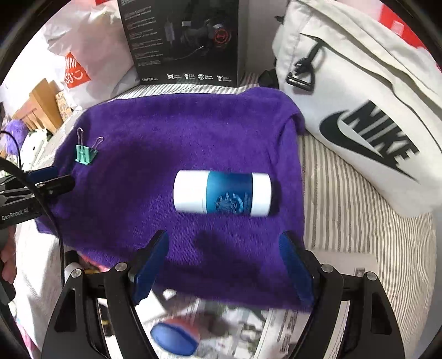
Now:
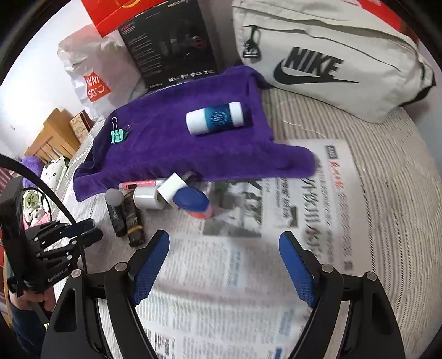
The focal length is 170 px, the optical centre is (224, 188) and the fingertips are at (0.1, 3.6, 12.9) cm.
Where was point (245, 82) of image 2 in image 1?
[279, 125]
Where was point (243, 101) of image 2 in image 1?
[269, 157]
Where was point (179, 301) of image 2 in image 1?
out of view
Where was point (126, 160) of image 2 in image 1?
[86, 202]
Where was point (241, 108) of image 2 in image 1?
[271, 197]
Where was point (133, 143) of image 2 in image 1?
[99, 176]
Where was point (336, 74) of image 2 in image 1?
[402, 163]
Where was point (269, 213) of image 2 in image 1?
[266, 347]
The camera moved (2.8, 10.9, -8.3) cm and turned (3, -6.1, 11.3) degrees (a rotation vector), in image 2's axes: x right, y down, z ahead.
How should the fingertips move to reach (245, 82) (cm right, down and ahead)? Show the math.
In image 1: (279, 125)
Lens distortion: large, but it has little effect on this depth
Corrected for the turn = (279, 125) rotated by (-3, 6.1, -11.3) degrees = (285, 121)
Shift in x = 285 - 245 = 40 px
Pixels from centre = 285 - 224 = 61 px
Depth = (focal length · move right - pixels from centre · move ahead) / shift = (170 · 2.8 - 61 · (-8.3)) / 40 = (476 - (-506.3)) / 40 = 982.3 / 40 = 24.6 cm
Right of the camera ≈ 3.5 cm
Down from the camera ≈ -17.8 cm
From the fingertips = (right, down, depth) - fingertips = (3.5, -17.8, 24.6) - (0.1, 3.6, 12.9) = (3.4, -21.4, 11.7) cm
Would the fingertips close on that exact spot? no
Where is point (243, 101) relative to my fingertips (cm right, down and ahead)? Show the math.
In image 1: (269, 157)
Lens distortion: too large to triangulate
Depth by eye ≈ 25.9 cm
Right of the camera ≈ 3.2 cm
Down from the camera ≈ -14.7 cm
From the fingertips = (right, down, depth) - fingertips = (3.2, -14.7, 25.9) - (0.1, 3.6, 12.9) = (3.1, -18.3, 13.0) cm
Would the fingertips close on that exact spot? no
